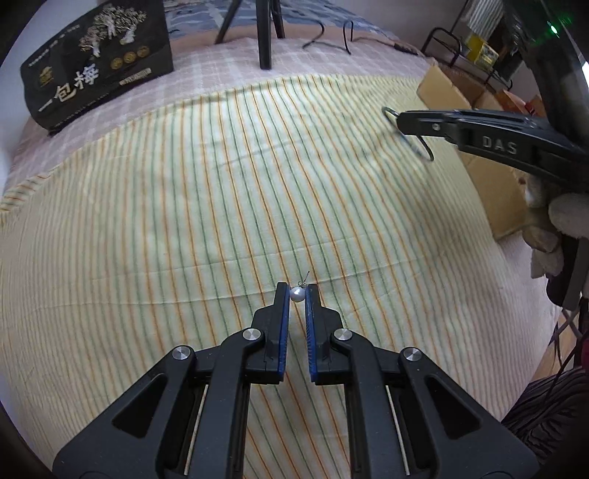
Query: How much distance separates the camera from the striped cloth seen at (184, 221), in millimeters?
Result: Looks like 147 millimeters.
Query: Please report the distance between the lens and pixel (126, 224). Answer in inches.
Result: Looks like 5.4 inches.
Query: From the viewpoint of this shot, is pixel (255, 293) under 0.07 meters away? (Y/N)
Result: N.
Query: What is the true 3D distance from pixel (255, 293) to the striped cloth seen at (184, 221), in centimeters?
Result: 7.1 centimeters
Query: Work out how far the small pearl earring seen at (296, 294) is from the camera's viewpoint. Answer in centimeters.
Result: I'd estimate 12.1 centimeters.
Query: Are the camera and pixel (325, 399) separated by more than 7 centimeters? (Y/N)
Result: Y.
